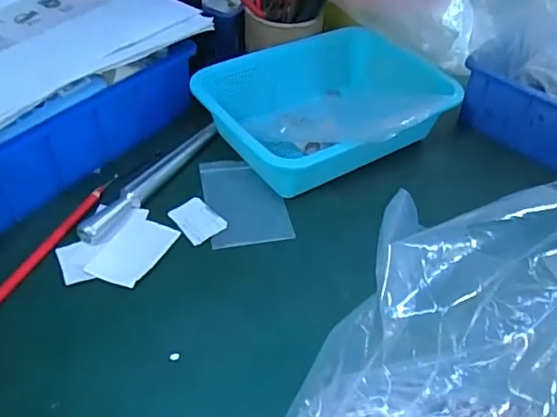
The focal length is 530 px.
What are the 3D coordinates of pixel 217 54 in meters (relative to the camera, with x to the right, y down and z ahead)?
(-0.081, -0.205, 0.717)

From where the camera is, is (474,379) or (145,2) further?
(145,2)

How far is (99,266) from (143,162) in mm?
154

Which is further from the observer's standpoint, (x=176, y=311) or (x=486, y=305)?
(x=176, y=311)

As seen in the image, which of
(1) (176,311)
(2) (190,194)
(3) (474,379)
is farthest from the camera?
(2) (190,194)

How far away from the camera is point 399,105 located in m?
0.62

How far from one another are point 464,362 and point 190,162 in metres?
0.36

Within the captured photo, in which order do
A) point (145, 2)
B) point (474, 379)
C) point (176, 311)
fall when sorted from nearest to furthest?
point (474, 379) → point (176, 311) → point (145, 2)

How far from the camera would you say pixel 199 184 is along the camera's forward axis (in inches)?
22.08

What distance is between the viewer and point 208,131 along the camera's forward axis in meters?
0.61

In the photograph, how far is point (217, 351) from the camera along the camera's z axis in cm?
43.4

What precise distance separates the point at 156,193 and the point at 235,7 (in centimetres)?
28.8

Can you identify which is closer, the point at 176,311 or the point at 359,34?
the point at 176,311

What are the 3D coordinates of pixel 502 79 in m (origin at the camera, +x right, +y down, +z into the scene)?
(0.259, -0.149, 0.598)

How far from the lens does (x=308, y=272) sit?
0.49 metres

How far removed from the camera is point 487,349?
352 millimetres

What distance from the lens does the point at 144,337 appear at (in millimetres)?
439

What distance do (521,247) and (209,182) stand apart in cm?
31.9

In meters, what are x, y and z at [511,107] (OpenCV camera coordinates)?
(0.272, -0.118, 0.605)

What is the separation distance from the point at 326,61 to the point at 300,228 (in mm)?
254

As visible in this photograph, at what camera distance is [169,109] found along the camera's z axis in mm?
617

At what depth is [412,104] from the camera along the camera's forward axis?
1.986ft

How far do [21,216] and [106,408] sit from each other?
212 millimetres
